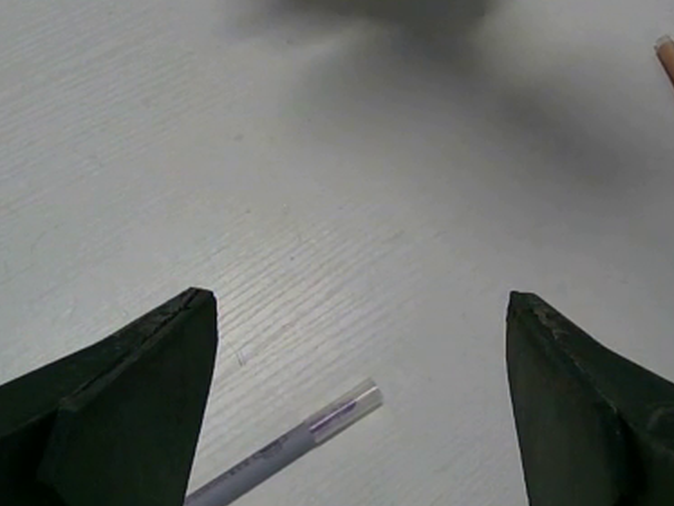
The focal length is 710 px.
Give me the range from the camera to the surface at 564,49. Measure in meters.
0.44 m
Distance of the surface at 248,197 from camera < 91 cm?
yes
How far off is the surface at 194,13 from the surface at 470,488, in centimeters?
30 cm
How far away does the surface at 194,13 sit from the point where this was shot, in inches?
16 in
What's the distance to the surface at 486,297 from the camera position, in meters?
0.37 m
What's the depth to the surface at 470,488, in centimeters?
34 cm
